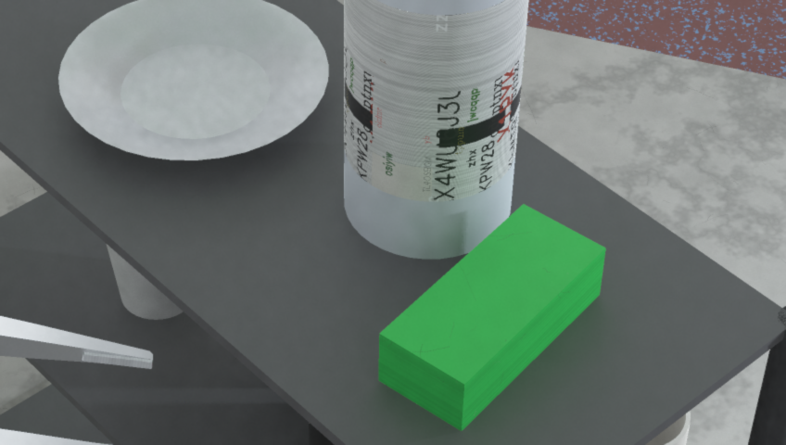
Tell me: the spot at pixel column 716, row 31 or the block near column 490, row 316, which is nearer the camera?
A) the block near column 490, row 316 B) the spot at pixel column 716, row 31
A
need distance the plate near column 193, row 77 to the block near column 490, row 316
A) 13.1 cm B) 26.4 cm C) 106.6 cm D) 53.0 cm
B
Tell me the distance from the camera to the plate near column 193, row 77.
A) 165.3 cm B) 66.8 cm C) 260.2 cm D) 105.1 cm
D
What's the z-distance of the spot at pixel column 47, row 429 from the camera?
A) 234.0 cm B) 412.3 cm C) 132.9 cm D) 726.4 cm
C
